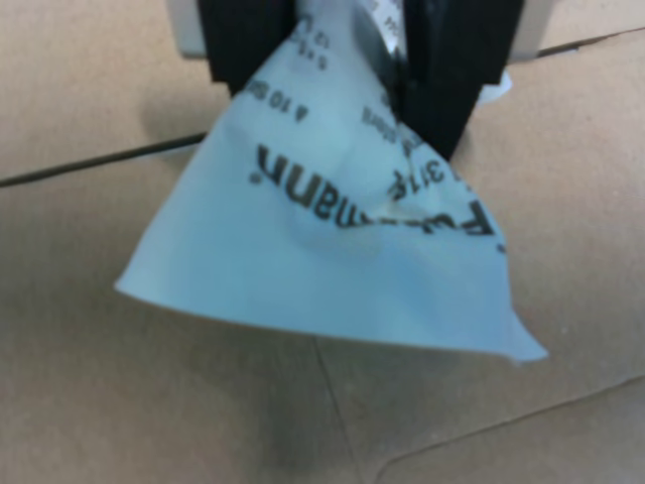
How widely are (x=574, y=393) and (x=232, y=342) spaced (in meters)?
0.059

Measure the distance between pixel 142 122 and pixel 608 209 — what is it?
9.6 cm

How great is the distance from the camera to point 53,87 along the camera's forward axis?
133mm

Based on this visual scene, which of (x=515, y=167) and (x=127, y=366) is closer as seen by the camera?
(x=127, y=366)

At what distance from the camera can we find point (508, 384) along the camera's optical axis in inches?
4.16

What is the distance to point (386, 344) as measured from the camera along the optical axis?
0.108 m

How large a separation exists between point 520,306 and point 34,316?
8.5cm

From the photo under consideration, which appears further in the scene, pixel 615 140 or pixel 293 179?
pixel 615 140

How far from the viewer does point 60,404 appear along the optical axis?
0.330 ft

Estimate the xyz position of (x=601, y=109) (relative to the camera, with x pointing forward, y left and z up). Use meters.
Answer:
(0.138, -0.061, 0.029)

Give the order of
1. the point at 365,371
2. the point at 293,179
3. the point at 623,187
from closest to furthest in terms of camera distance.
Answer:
the point at 293,179 → the point at 365,371 → the point at 623,187

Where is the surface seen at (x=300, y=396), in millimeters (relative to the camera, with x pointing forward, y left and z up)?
(103, 4, -26)

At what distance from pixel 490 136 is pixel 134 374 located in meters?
0.085

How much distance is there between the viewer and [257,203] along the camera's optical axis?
0.083 meters

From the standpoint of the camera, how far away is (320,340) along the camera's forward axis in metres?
0.108

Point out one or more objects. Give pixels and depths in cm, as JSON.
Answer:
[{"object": "table", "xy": [122, 403], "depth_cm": 10.1}]

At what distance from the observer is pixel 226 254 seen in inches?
3.21

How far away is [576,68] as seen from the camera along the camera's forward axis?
14.4cm
